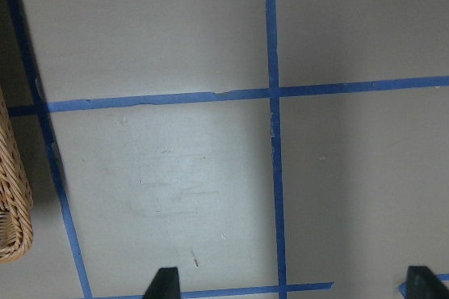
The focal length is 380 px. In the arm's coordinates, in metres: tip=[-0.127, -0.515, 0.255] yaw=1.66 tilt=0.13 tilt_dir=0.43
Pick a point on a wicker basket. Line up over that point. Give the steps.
Wicker basket: at (14, 190)
Going straight down, the gripper lands at: (270, 141)
Gap right in the image ≈ -0.232 m
Gap up in the image ≈ -0.023 m
Image right, in the arm's axes = (cos(yaw), sin(yaw)) = (cos(1.66), sin(1.66)) = (-0.089, 0.996)
Image up, in the arm's axes = (-sin(yaw), cos(yaw)) = (-0.996, -0.089)
Move = gap right × image right + gap up × image up = -0.232 × (-0.089, 0.996) + (-0.023) × (-0.996, -0.089) = (0.044, -0.229) m
Goal = tip + move = (-0.127, -0.515) + (0.044, -0.229) = (-0.083, -0.744) m
Distance to move = √(0.044² + (-0.229)²) = 0.233 m
Lined up before the move (within 0.02 m)? 0.233 ≥ 0.02, so no
